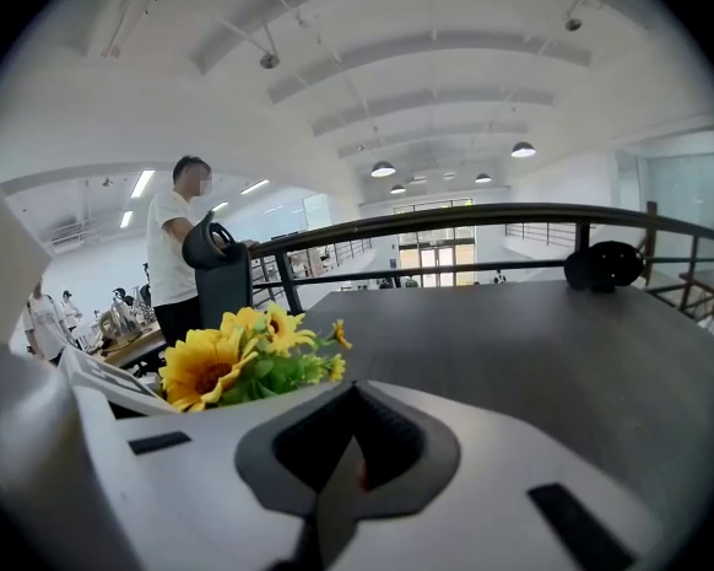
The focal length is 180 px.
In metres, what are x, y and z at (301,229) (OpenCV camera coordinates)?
(-1.638, -1.663, 5.165)

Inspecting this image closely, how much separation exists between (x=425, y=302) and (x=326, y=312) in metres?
0.30

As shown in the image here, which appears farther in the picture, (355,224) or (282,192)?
(282,192)

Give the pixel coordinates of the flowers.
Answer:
(250,355)

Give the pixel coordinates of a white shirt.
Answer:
(177, 258)

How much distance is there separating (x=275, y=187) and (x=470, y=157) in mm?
5995

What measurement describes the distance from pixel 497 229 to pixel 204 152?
813.5 centimetres

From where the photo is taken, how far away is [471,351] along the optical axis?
29.6 centimetres

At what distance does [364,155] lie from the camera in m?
4.74

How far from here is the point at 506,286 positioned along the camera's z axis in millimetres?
498

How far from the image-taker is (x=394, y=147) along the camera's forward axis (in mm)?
4547

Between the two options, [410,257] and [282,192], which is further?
[410,257]

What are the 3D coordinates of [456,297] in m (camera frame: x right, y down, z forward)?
(0.294, 0.036, 0.505)

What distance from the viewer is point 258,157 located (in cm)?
232.5

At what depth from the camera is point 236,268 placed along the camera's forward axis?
18.19 inches

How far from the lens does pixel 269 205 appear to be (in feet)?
16.48

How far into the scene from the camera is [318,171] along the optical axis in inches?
156.20

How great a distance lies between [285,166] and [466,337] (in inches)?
149.32
